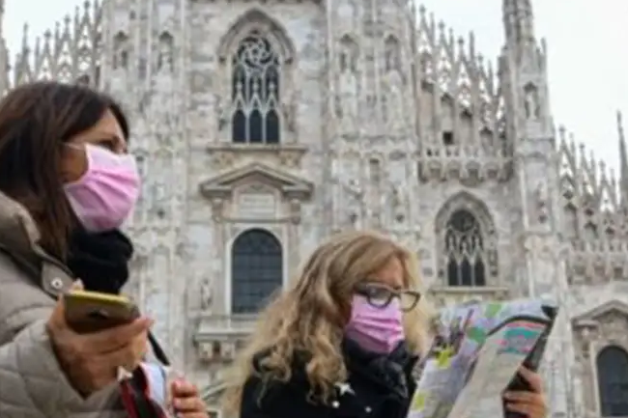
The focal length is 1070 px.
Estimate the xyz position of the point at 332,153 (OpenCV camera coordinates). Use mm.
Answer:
(452, -1347, 26337)

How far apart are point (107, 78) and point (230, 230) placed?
4.88 metres

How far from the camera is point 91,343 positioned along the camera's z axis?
216 centimetres

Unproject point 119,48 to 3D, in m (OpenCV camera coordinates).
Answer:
(-4.90, -4.04, 26.69)

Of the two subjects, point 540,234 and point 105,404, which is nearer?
point 105,404

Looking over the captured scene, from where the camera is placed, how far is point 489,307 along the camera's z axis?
3.00 meters

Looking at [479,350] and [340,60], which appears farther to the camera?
[340,60]

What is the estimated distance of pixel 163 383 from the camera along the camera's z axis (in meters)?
2.62

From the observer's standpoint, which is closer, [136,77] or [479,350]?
[479,350]

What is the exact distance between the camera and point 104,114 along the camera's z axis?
9.53 ft

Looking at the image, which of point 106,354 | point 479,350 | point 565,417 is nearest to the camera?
point 106,354

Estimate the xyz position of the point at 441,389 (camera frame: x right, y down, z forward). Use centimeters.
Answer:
(36, 51, 304)

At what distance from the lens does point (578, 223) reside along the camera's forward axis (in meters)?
27.4

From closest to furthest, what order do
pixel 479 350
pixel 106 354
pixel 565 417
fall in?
pixel 106 354 < pixel 479 350 < pixel 565 417

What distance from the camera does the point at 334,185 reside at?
85.7 feet

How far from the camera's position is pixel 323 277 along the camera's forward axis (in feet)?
12.4

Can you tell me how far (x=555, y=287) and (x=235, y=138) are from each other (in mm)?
8659

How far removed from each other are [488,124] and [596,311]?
5436 millimetres

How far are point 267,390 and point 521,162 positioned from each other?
77.7 ft

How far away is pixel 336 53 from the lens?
2728cm

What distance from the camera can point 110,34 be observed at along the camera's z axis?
88.0 feet

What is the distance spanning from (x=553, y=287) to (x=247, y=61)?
9.68 meters

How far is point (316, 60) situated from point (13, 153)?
25558 mm
